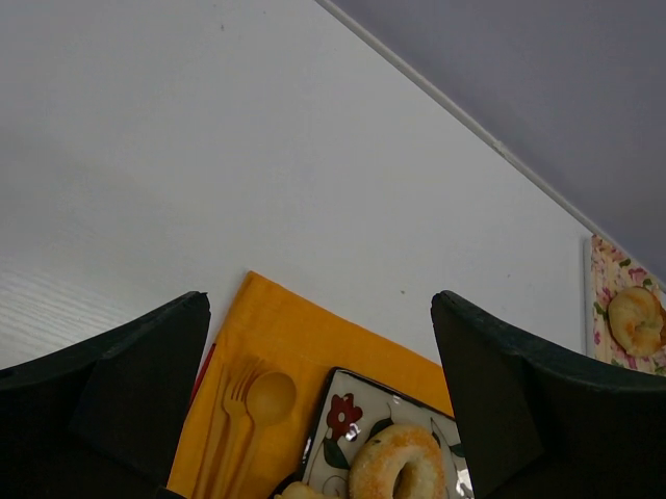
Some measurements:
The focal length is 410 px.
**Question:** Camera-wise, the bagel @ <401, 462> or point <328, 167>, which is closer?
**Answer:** bagel @ <401, 462>

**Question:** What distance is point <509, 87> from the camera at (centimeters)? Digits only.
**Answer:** 56.6

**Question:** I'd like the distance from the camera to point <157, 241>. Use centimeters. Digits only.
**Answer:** 32.6

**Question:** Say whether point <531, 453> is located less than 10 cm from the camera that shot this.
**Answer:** Yes.

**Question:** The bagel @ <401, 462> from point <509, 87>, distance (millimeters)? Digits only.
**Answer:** 504

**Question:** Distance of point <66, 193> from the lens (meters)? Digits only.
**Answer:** 0.301

